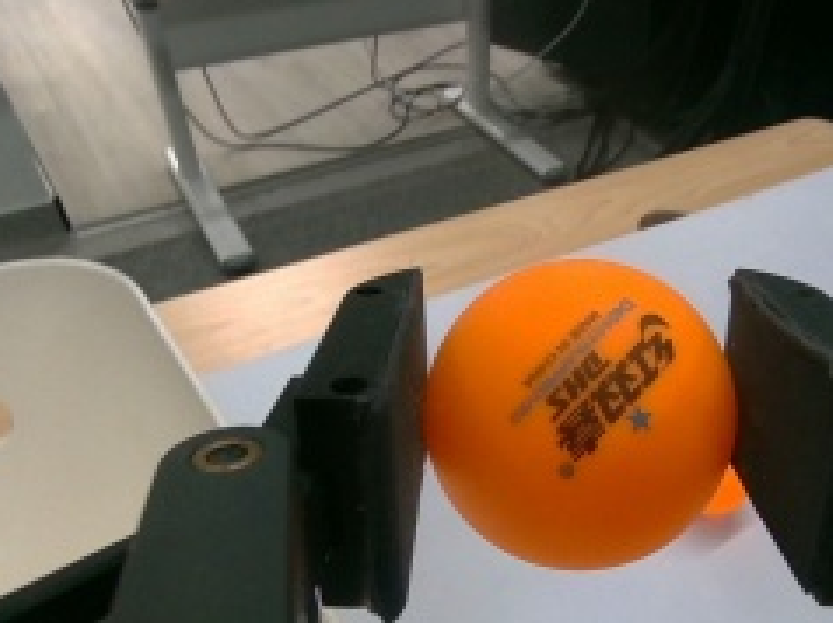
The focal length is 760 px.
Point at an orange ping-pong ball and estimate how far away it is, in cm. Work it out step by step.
Location: (575, 386)
Edge pixels: (579, 260), (579, 568)
Size in the image = 568 − 260 = 308 px
Real size ≈ 4.4 cm
Distance from the camera = focal length × real size ÷ size in the image = 760 × 4.4 ÷ 308 = 10.9 cm
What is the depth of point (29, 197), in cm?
158.2
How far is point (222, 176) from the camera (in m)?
1.841
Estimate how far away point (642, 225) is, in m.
0.558
